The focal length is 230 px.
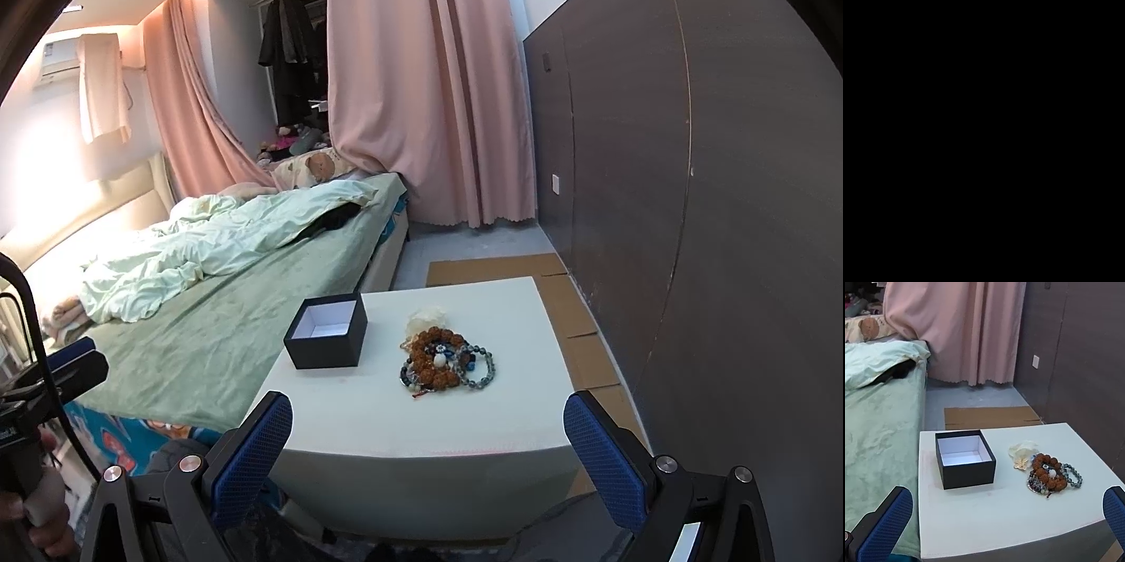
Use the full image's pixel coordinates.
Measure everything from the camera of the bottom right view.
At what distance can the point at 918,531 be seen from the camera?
0.34m

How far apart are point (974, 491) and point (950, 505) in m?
0.06

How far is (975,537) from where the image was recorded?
0.33 metres

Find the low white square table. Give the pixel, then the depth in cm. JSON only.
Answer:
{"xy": [1004, 520], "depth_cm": 36.6}

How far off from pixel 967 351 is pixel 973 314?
1.085 feet

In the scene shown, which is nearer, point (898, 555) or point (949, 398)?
point (898, 555)

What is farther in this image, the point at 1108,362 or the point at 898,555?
the point at 1108,362

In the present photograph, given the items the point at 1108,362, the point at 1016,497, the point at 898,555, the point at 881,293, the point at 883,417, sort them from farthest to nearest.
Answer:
1. the point at 881,293
2. the point at 1108,362
3. the point at 883,417
4. the point at 1016,497
5. the point at 898,555

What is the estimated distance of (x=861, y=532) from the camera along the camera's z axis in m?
0.07

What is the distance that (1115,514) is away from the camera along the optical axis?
8.6 centimetres

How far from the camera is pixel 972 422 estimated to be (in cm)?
152.9

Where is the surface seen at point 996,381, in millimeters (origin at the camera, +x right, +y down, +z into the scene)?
(105, -365, 2046)

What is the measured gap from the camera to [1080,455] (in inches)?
21.12

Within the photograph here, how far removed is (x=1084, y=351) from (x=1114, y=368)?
0.25m

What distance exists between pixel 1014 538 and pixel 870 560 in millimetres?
308

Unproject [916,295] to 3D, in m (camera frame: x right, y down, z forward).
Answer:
(-0.537, -0.951, 1.486)

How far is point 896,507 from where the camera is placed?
3.73 inches

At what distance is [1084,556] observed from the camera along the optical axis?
0.43 metres
